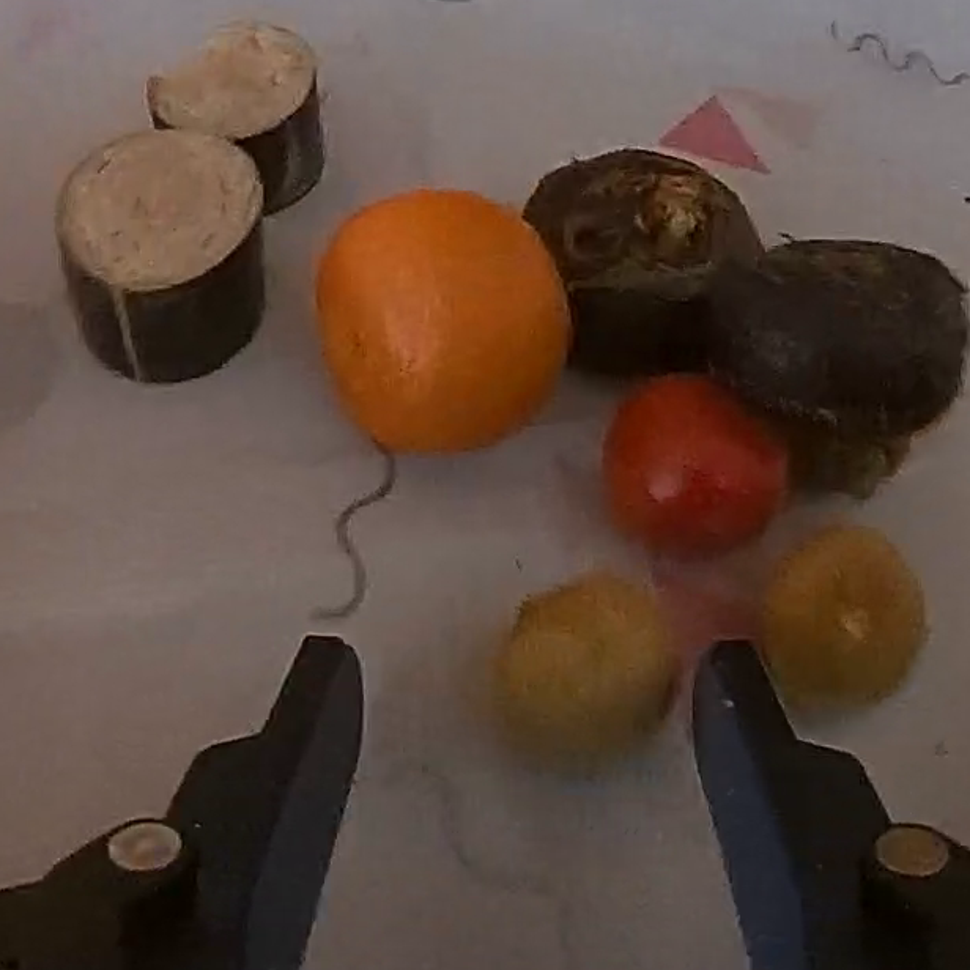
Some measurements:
<question>Is the width of the tomato at 692,468 small enough for fingers that open to 0.017 metres? Answer yes or no.</question>
<answer>no</answer>
<question>which way must the tomato at 692,468 travel sideways to end up centred in the photo?</question>
<answer>left</answer>
